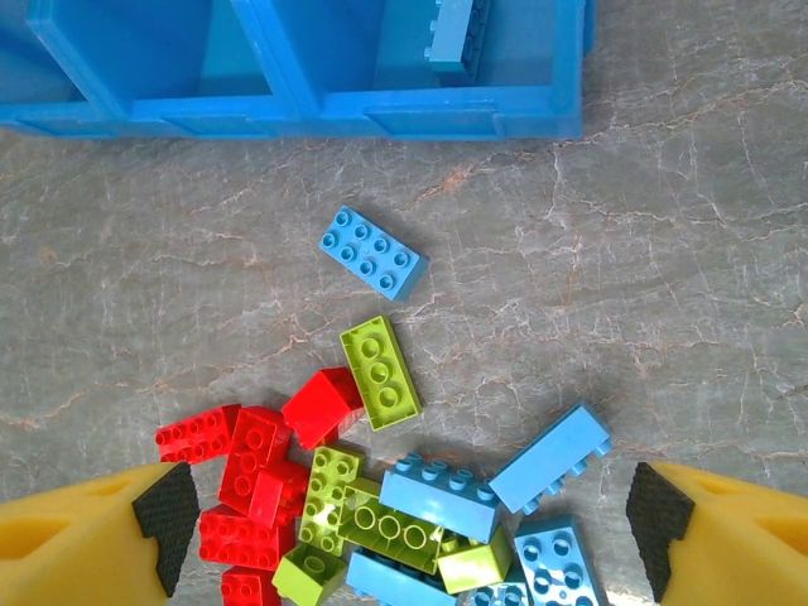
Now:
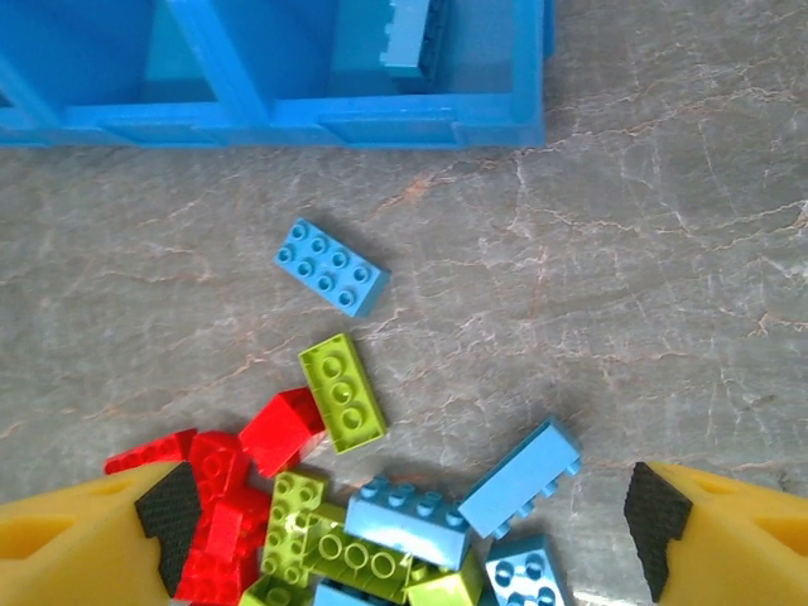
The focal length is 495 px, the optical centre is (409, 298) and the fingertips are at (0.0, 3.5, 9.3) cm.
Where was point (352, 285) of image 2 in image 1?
[392, 270]
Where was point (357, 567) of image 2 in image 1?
[390, 538]
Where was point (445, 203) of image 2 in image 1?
[483, 194]
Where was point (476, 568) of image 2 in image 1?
[505, 544]
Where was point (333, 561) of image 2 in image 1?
[368, 531]
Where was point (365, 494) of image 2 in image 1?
[399, 468]
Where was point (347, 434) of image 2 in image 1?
[384, 412]
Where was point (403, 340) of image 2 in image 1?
[439, 324]
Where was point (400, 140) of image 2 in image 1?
[442, 132]
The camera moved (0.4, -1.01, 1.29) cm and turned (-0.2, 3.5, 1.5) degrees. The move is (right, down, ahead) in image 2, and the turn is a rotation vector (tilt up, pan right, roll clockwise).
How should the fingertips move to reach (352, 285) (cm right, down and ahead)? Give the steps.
In image 1: (392, 270)
Lens distortion: small
Corrected for the turn = (392, 270) rotated by (0.2, -3.5, -1.5) degrees = (361, 269)
Parallax in y = 269 − 285 = -16 px
Pixels from centre = 269 − 298 = -29 px
Depth = (focal length × move down − pixels from centre × move ahead) ÷ parallax = (495 × (-1.01) − (-29) × 1.29) ÷ (-16) = (-499.95 − (-37.41)) ÷ (-16) = -462.54 ÷ (-16) = 28.9 cm
Right of the camera = (x − centre x) × depth ÷ focal length = (352 − 409) × 28.9 ÷ 495 = -3.3 cm
Down from the camera = (y − centre y) × depth ÷ focal length = (285 − 298) × 28.9 ÷ 495 = -0.8 cm
From the fingertips = (right, down, depth) − fingertips = (-3.3, -0.8, 28.9) − (0.0, 3.5, 9.3) = (-3.3, -4.3, 19.6) cm
Would closing now pinch that exact spot? no
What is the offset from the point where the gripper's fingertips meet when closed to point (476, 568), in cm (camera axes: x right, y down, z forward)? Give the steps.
In image 1: (505, 544)
Lens distortion: small
Corrected for the turn = (505, 544) rotated by (0.2, -3.5, -1.5) degrees = (480, 537)
Parallax in y = 537 − 568 = -31 px
Pixels from centre = 537 − 298 = 239 px
Depth = (focal length × move down − pixels from centre × move ahead) ÷ parallax = (495 × (-1.01) − 239 × 1.29) ÷ (-31) = (-499.95 − 308.31) ÷ (-31) = -808.26 ÷ (-31) = 26.1 cm
Right of the camera ≈ 3.6 cm
Down from the camera ≈ 14.4 cm
From the fingertips = (right, down, depth) − fingertips = (3.6, 14.4, 26.1) − (0.0, 3.5, 9.3) = (3.6, 10.9, 16.8) cm
Would closing now pinch that exact spot? no
